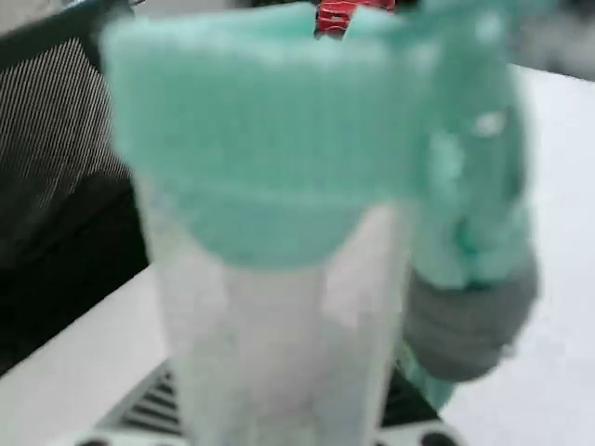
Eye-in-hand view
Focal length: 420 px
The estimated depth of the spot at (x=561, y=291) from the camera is fifteen inches.
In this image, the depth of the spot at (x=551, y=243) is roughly sixteen inches.
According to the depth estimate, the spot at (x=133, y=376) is seventeen inches from the camera.
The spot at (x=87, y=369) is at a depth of eighteen inches.
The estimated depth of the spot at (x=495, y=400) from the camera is thirteen inches.
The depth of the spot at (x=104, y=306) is twenty inches.
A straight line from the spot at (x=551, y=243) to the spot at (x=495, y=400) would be seven inches long.
